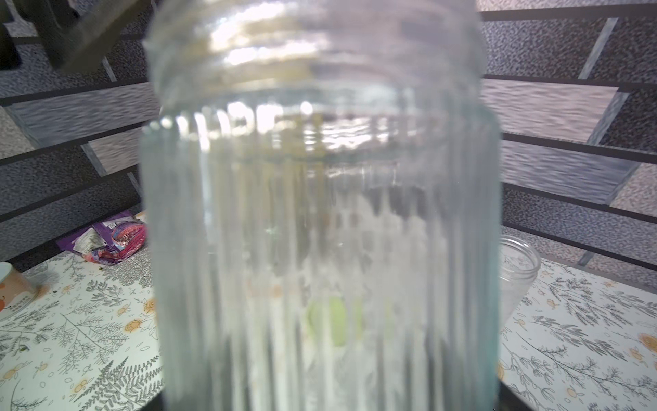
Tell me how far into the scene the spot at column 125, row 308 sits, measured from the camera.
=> 407 mm
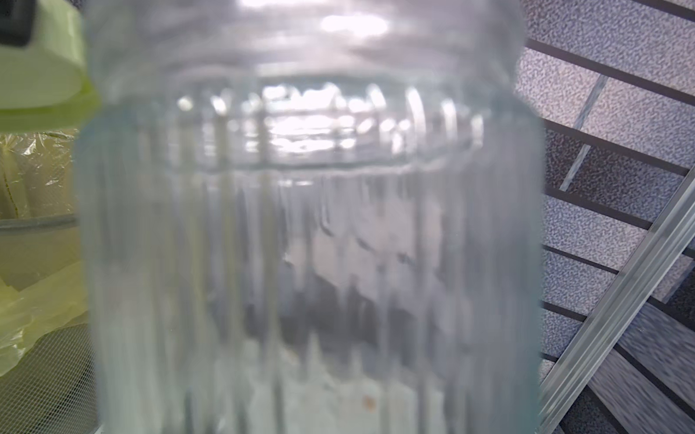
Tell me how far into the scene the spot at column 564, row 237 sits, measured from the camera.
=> 537 mm
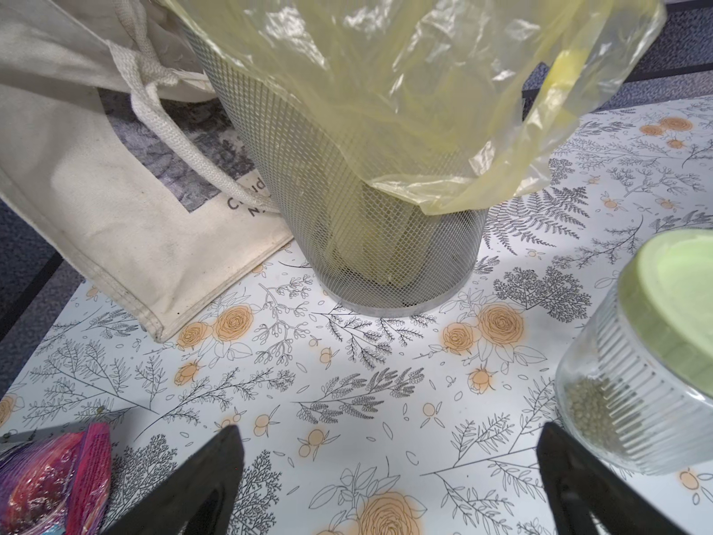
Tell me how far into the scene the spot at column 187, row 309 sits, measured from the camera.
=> 334 mm
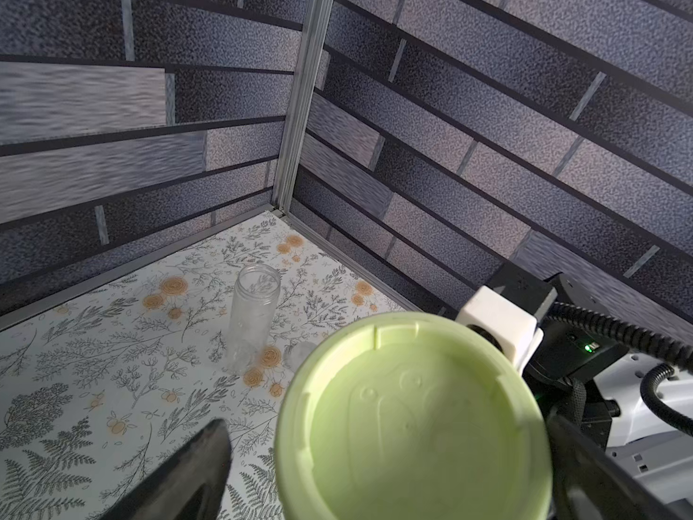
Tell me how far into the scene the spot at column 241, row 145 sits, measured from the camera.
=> 700 mm
